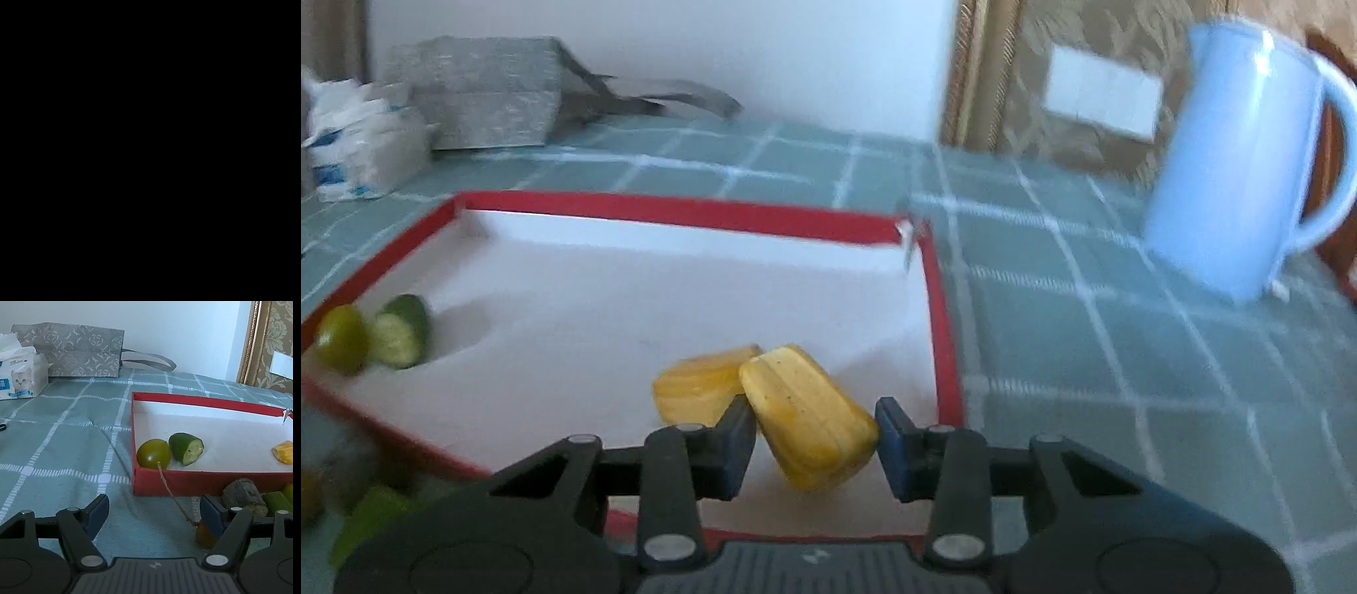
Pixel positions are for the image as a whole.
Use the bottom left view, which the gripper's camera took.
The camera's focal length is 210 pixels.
Of the red box @ (186, 482) and the grey bag @ (77, 351), the one sitting further away is the grey bag.
The image puts pixel (235, 416) at a depth of 14.1 in.
Measured from the camera, the round green fruit @ (153, 454) is 8.0 in away.
